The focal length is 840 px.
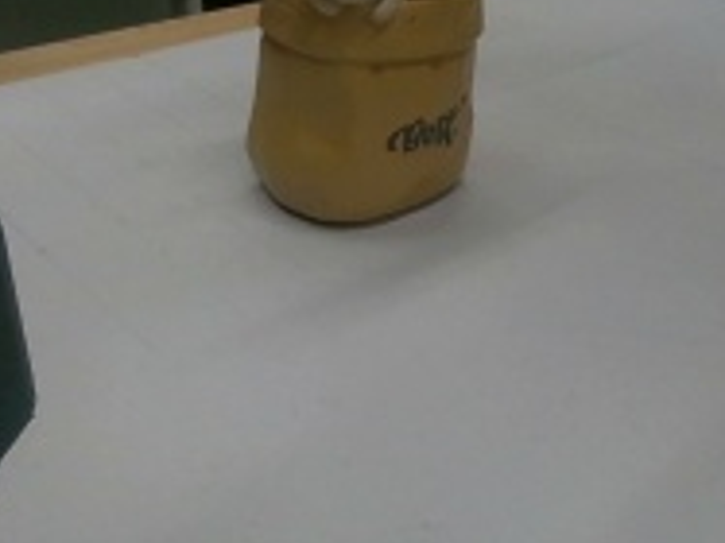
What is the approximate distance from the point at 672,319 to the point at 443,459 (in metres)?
0.098

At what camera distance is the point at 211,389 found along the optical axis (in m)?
0.225

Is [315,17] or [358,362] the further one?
[315,17]

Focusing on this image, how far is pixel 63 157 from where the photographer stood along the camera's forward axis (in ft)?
1.119

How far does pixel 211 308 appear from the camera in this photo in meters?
0.257

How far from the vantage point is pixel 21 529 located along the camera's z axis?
185 mm

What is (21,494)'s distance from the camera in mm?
193

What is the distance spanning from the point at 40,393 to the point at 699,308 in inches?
7.79

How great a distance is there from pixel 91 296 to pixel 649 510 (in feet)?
0.562

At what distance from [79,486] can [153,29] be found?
15.00 inches

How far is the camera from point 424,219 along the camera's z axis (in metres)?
0.307

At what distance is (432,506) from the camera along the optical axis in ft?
0.634

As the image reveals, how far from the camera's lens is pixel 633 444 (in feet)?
0.696

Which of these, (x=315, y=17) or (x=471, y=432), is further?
(x=315, y=17)

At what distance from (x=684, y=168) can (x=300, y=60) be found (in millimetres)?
175

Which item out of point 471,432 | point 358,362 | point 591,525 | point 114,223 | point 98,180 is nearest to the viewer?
point 591,525

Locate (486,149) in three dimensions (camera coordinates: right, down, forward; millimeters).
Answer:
(53, -52, 358)

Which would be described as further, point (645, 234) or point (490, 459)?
point (645, 234)

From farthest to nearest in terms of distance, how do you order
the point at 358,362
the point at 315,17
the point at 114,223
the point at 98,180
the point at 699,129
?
the point at 699,129
the point at 98,180
the point at 114,223
the point at 315,17
the point at 358,362

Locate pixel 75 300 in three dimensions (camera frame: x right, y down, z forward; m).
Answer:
(-0.086, 0.009, 0.257)

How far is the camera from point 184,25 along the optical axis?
52.9cm

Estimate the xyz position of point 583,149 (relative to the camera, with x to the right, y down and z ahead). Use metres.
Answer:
(0.097, -0.053, 0.364)

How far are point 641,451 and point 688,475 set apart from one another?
0.012 meters
